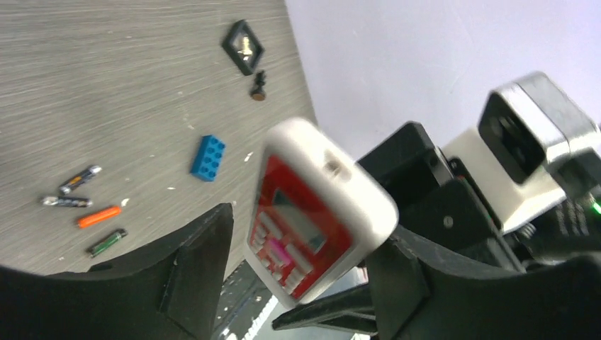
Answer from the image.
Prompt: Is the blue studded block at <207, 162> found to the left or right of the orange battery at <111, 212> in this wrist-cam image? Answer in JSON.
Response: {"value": "right"}

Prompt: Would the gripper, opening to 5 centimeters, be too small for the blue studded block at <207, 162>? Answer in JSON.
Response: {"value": false}

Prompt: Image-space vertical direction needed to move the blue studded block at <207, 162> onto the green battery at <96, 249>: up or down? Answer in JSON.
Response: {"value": "down"}

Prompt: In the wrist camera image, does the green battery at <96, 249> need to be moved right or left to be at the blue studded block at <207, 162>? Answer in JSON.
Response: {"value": "right"}

